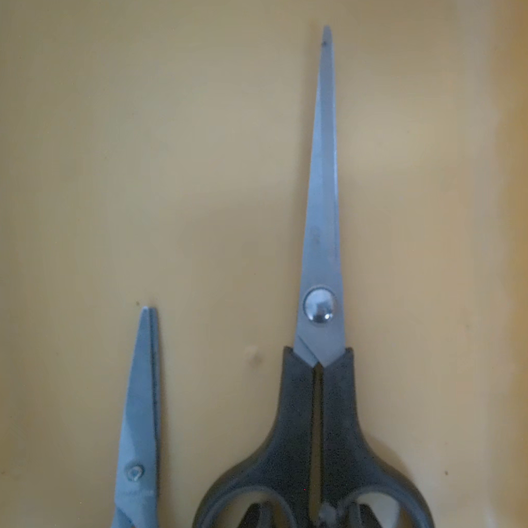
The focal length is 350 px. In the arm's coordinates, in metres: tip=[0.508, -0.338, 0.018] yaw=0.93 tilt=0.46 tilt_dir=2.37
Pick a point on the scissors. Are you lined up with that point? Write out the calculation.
Scissors: at (274, 473)
Going straight down, the gripper lands at: (316, 508)
Error right in the picture ~ -0.012 m
Error up in the picture ~ 0.012 m
Picture right, in the arm's axes = (cos(yaw), sin(yaw)) = (cos(0.93), sin(0.93)) = (0.598, 0.802)
Picture up, in the arm's axes = (-sin(yaw), cos(yaw)) = (-0.802, 0.598)
Move = error right * picture right + error up * picture up = -0.012 * (0.598, 0.802) + 0.012 * (-0.802, 0.598) = (-0.017, -0.002) m
Target = tip + move = (0.508, -0.338) + (-0.017, -0.002) = (0.491, -0.340) m
Distance to move = sqrt((-0.017)**2 + (-0.002)**2) = 0.017 m
Lined up (within 0.02 m)? 0.017 < 0.02, so yes
